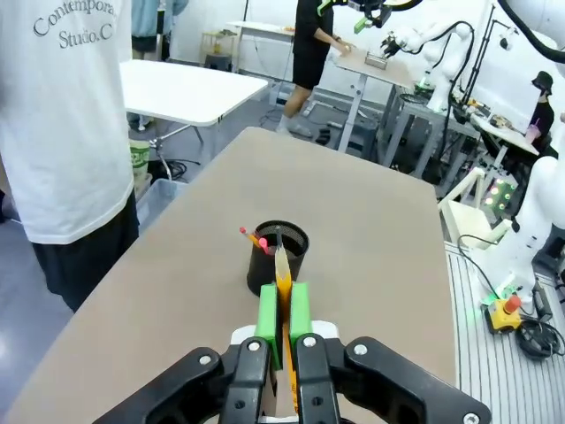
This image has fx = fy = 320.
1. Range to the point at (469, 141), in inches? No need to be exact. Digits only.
97
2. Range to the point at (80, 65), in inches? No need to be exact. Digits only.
18
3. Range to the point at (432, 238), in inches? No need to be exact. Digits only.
28
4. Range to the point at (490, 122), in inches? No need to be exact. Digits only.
84
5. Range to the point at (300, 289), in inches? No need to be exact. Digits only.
6
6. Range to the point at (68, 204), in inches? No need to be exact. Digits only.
23
